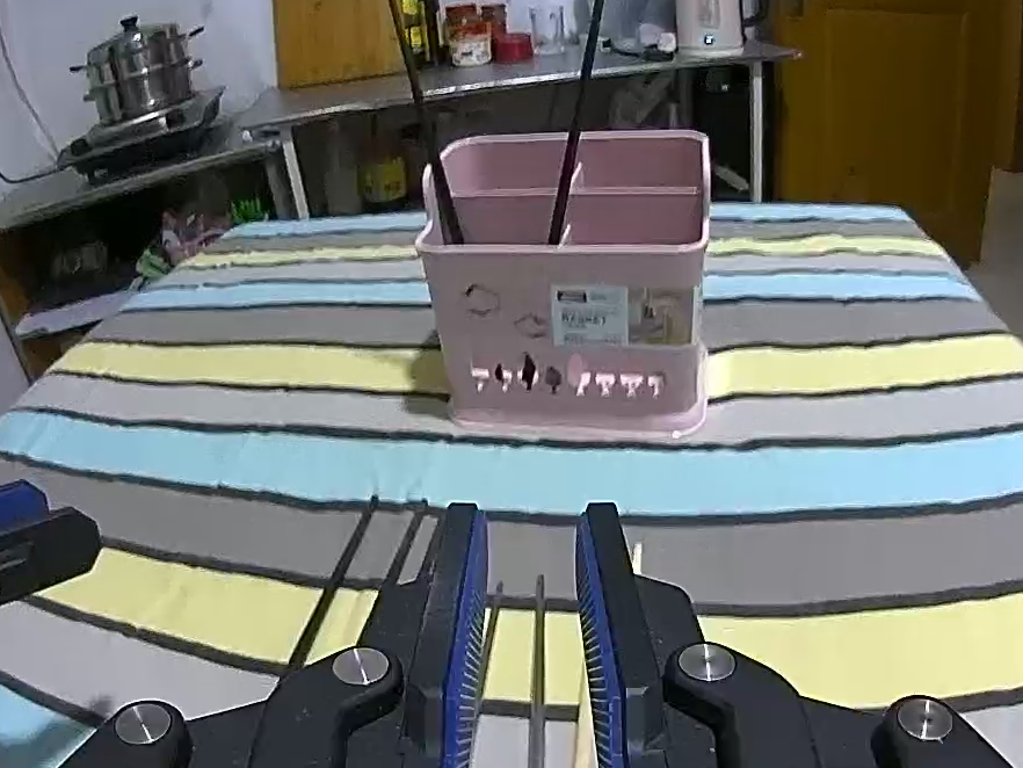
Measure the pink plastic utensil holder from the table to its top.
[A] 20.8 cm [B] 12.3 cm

B

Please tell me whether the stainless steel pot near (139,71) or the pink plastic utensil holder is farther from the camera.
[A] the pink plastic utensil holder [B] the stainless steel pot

B

